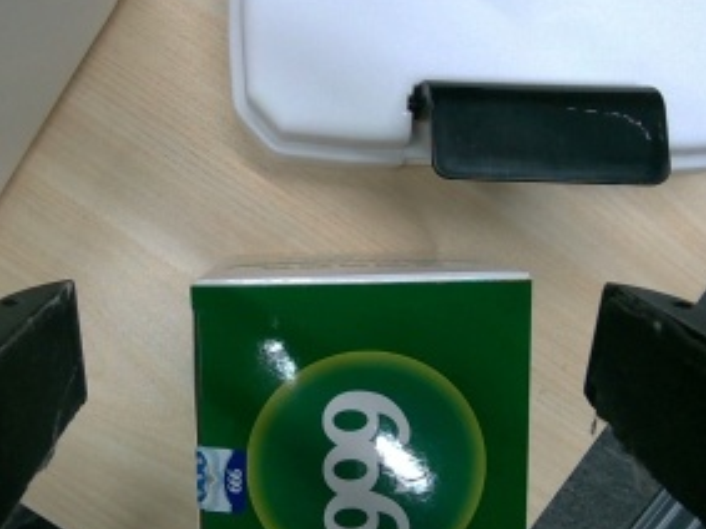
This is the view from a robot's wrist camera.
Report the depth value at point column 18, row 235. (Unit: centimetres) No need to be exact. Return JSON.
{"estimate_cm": 18}
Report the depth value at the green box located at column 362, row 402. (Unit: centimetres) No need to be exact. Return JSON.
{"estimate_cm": 12}
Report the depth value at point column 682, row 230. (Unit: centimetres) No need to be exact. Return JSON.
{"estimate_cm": 21}
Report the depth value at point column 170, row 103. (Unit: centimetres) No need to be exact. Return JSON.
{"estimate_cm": 19}
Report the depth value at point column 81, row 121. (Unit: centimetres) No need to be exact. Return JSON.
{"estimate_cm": 18}
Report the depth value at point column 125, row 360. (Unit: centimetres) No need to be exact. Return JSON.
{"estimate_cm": 19}
